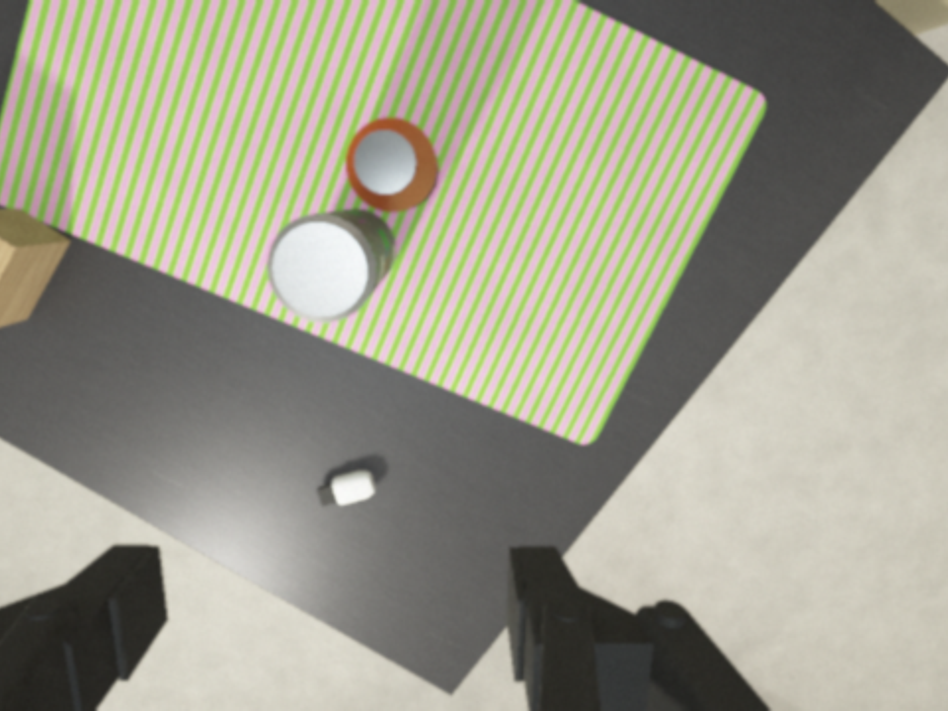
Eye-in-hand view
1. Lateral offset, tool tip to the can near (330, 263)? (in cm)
Left: 3.7 cm
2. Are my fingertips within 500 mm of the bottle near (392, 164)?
Yes
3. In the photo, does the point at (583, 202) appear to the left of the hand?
No
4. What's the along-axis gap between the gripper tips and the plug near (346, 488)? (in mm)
326 mm
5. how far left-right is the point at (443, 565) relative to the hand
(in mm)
Right: 14 mm
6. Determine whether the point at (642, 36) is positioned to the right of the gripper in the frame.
Yes
